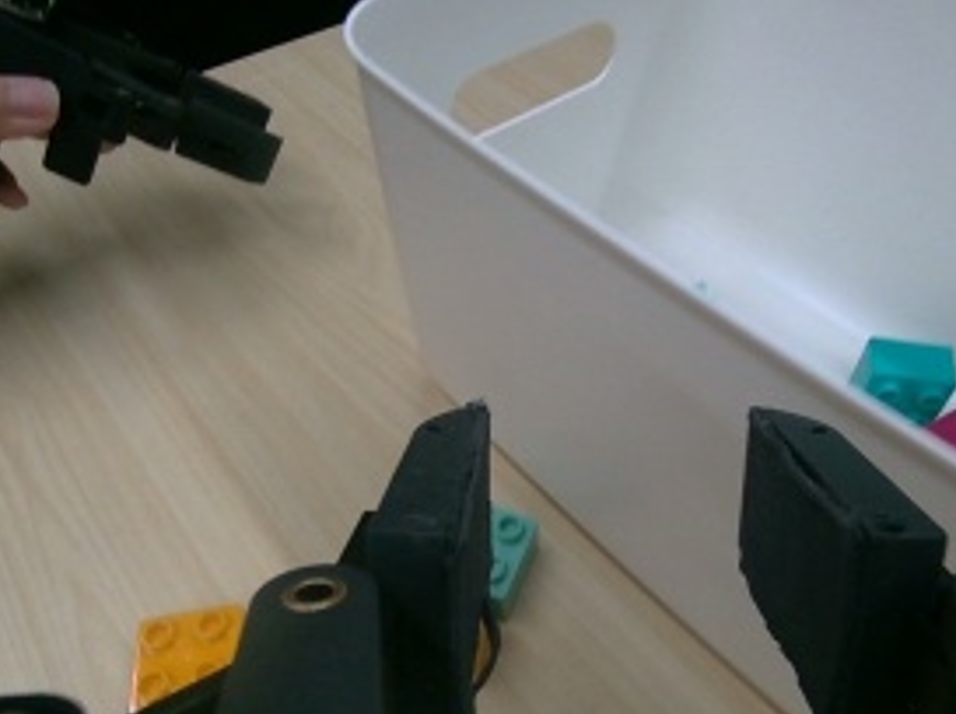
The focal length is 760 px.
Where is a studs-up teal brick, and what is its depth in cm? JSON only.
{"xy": [905, 372], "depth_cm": 28.1}
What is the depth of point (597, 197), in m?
0.355
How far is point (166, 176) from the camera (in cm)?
41.4
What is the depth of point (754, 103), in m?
0.320
